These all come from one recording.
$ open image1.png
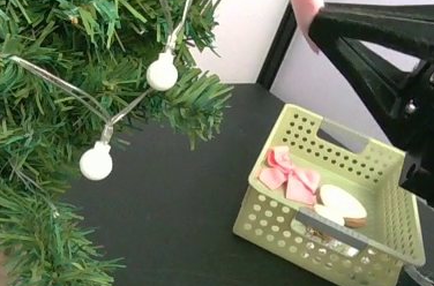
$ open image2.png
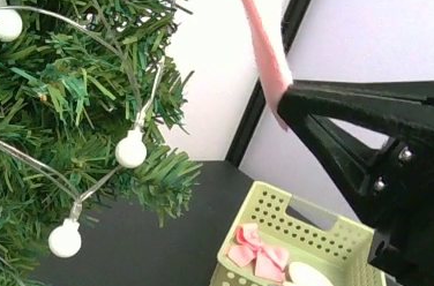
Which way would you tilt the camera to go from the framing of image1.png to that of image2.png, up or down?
up
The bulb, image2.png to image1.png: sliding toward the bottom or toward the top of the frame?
toward the top
